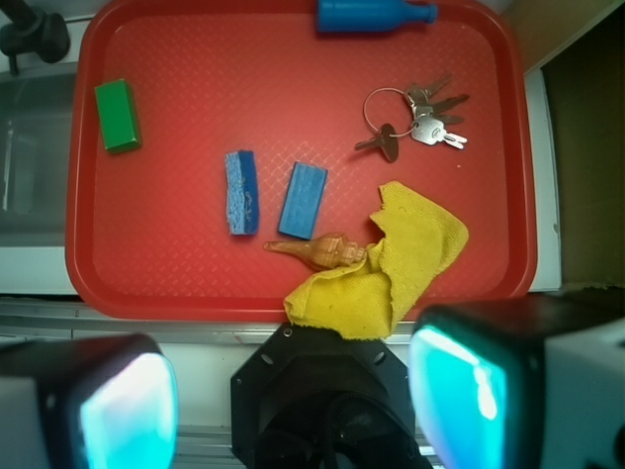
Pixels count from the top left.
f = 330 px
The distance from the camera to the surface at (218,438) comes out to 267 millimeters.
Relative to the camera, the surface at (327,154) sits at a depth of 290 millimeters.
A string stretched from the surface at (218,438) to the surface at (55,310) would measure 181 millimeters.
Along the camera's viewing axis, the surface at (292,66) is 293 millimeters out.
Measured in 3D, the distance from the surface at (283,100) to the surface at (38,194) is 238 millimeters.
